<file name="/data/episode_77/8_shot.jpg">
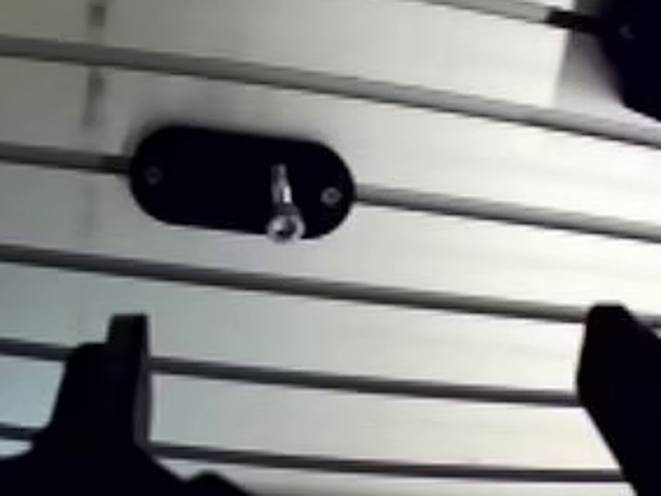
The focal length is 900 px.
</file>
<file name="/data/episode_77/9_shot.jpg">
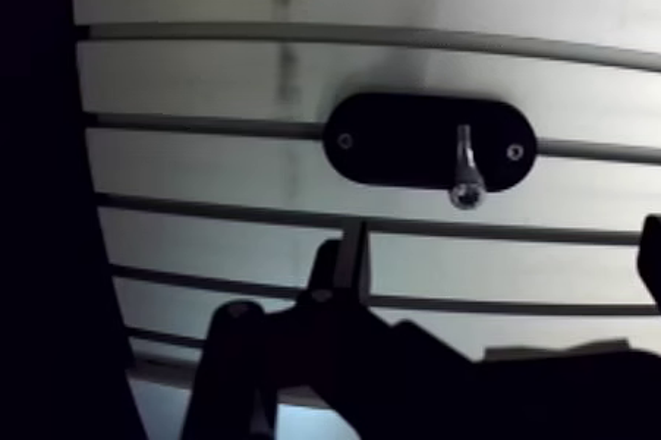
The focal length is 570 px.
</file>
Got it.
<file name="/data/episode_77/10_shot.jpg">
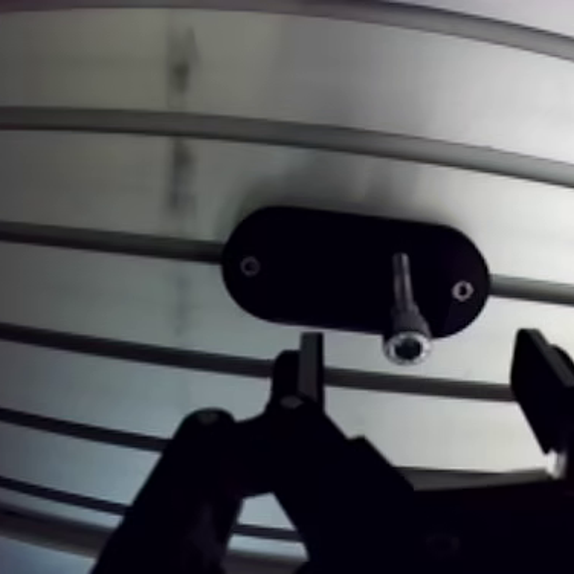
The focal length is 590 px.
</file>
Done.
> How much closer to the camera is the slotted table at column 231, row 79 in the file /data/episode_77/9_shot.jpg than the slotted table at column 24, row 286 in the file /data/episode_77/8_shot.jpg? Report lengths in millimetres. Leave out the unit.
163
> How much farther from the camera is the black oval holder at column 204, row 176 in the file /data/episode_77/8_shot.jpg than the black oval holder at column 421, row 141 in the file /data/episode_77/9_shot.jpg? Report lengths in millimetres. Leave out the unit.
141
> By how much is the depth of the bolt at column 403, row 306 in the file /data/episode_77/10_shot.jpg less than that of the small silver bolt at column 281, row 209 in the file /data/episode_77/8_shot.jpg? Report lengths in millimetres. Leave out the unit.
184
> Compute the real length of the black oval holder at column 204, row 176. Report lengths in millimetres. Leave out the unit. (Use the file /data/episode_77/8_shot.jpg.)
107
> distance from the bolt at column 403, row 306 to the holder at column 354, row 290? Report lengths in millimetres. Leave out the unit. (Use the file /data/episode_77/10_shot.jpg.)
30
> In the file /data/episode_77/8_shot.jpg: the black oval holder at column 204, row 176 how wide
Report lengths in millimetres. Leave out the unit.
46
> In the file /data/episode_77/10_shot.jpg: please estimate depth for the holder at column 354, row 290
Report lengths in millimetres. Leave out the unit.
218
